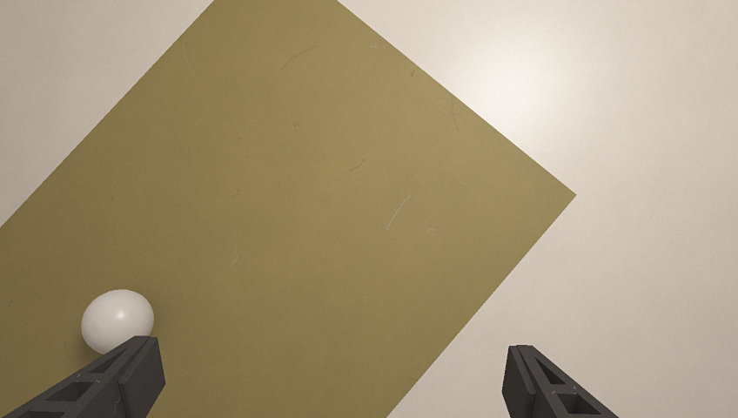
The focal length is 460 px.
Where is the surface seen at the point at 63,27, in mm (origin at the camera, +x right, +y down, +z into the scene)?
(-223, -132, 336)

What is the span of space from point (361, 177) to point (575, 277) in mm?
153

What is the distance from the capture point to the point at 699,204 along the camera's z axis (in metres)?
0.296

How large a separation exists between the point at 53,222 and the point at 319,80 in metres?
0.208

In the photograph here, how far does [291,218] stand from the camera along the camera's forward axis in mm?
309

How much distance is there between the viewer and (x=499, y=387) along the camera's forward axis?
0.290 m

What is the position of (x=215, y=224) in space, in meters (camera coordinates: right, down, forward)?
(-0.104, 0.010, 0.311)

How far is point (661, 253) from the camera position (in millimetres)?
294

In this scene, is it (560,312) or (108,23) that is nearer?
(560,312)

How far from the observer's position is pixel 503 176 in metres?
0.305

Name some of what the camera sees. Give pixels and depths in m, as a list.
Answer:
- ball [116,320]: 0.269 m

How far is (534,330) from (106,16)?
37.0cm

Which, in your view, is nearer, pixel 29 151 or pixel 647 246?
pixel 647 246

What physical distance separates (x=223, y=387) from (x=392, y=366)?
0.111 meters

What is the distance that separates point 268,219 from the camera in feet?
1.017

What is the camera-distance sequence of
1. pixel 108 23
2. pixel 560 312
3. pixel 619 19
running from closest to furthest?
1. pixel 560 312
2. pixel 619 19
3. pixel 108 23

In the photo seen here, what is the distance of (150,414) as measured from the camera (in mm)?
299

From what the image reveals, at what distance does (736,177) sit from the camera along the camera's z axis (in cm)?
29.7
